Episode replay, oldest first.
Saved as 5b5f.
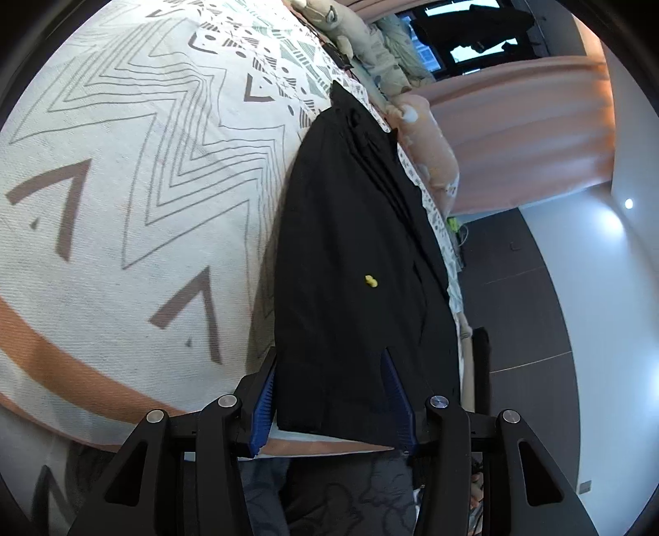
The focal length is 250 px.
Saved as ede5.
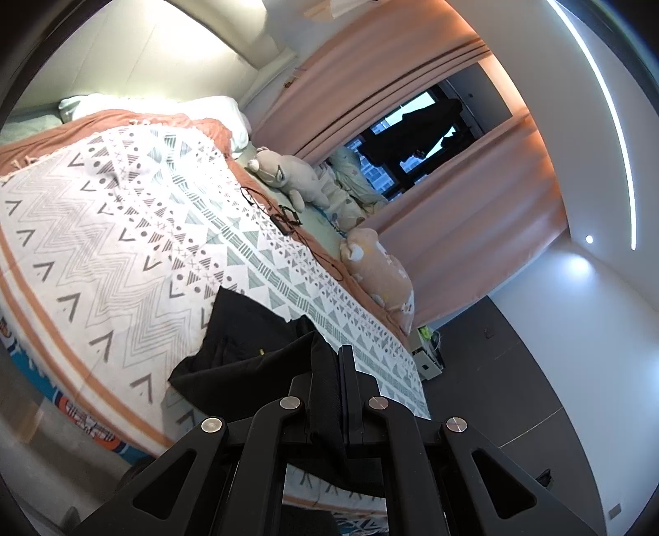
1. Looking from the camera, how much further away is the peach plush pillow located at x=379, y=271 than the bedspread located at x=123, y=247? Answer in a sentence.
The peach plush pillow located at x=379, y=271 sits 1067 millimeters further back.
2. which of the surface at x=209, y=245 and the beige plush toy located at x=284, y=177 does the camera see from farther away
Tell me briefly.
Looks like the beige plush toy located at x=284, y=177.
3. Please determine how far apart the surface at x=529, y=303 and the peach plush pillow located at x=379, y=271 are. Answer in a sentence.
The distance is about 1566 millimeters.
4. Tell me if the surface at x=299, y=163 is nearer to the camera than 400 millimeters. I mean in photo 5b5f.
yes
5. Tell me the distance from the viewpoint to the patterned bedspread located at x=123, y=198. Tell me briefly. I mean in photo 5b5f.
Maybe 76 millimeters.
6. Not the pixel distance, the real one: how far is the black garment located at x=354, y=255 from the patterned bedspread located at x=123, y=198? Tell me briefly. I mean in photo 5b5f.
185 millimeters
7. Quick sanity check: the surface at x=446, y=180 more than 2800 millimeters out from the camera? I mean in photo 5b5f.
no
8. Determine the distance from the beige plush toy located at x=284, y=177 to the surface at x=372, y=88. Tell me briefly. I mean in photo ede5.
approx 927 millimeters
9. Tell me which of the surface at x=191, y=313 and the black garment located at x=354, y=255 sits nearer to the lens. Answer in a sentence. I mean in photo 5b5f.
The surface at x=191, y=313 is the nearer one.
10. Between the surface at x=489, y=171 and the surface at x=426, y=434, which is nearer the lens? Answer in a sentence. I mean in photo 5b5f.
I'd say the surface at x=426, y=434.
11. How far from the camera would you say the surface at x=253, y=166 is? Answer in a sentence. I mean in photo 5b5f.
It's 158 millimeters away.
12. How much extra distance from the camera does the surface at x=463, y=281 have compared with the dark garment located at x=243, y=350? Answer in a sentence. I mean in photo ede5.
The surface at x=463, y=281 is farther by 1550 millimeters.
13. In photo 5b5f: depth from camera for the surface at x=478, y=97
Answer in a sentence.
The camera is 1097 millimeters from the surface at x=478, y=97.
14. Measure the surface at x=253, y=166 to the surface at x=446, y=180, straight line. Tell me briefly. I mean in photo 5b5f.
Close to 1252 millimeters.
